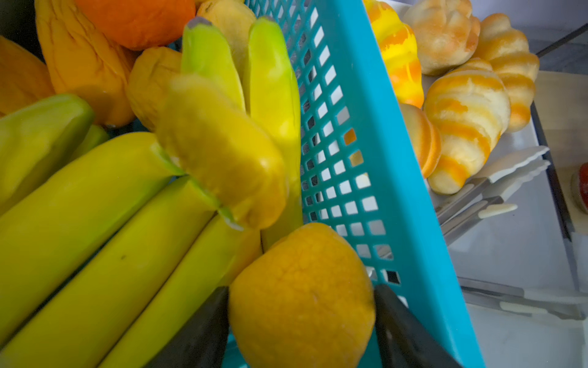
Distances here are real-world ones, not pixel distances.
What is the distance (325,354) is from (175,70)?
0.498 feet

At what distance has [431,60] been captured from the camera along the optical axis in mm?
207

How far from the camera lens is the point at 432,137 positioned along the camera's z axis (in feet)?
0.526

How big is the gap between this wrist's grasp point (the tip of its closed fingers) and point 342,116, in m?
0.086

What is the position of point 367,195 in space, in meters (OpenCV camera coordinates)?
(0.032, 0.006, 0.094)

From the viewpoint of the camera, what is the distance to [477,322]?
190 mm

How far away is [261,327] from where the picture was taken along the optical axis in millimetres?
72

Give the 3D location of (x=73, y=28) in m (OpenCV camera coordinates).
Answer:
(-0.132, -0.084, 0.122)

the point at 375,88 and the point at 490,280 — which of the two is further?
the point at 490,280

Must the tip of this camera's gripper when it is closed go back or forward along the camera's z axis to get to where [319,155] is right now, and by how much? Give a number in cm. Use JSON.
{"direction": "forward", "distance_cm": 2.9}

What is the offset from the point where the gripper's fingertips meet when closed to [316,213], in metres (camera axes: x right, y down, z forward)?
(0.014, -0.031, 0.042)

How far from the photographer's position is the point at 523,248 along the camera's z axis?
217 millimetres

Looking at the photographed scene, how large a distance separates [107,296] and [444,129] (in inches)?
10.00

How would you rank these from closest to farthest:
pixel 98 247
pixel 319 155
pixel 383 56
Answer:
1. pixel 98 247
2. pixel 319 155
3. pixel 383 56

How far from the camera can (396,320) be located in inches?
2.91

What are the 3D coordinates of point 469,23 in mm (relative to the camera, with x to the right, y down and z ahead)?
(164, -140, 197)

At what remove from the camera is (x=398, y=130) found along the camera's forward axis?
84 millimetres

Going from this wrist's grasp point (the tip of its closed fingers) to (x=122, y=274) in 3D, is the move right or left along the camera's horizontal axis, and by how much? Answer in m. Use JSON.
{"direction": "left", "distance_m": 0.064}

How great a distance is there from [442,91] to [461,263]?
15.4cm

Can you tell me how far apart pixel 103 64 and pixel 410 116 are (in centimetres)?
21.1

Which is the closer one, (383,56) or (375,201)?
(375,201)

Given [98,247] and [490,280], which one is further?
[490,280]

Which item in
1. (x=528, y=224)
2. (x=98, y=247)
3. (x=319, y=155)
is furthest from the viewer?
(x=528, y=224)

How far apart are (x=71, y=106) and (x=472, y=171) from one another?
0.296m

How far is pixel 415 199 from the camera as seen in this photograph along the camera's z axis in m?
0.080

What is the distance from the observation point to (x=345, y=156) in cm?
10.2
